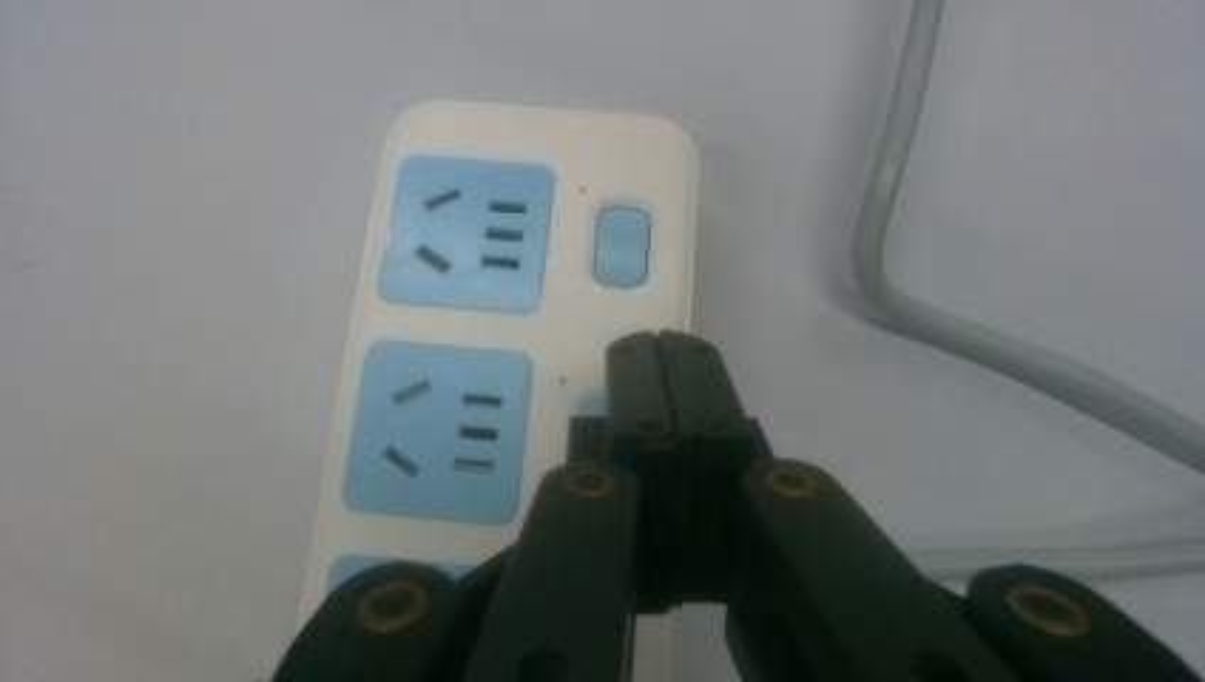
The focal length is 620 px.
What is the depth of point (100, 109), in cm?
16.9
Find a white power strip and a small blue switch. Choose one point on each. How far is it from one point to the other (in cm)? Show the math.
White power strip: at (530, 251), depth ≈ 13.1 cm
Small blue switch: at (620, 240), depth ≈ 13.2 cm
Difference in the image plane ≈ 1.9 cm
Depth difference = 13.2 − 13.1 = 0.1 cm
Distance = √(difference in the image plane² + depth difference²) = √(1.9² + 0.1²) = 1.9 cm
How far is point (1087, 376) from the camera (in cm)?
15.1
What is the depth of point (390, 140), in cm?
13.7
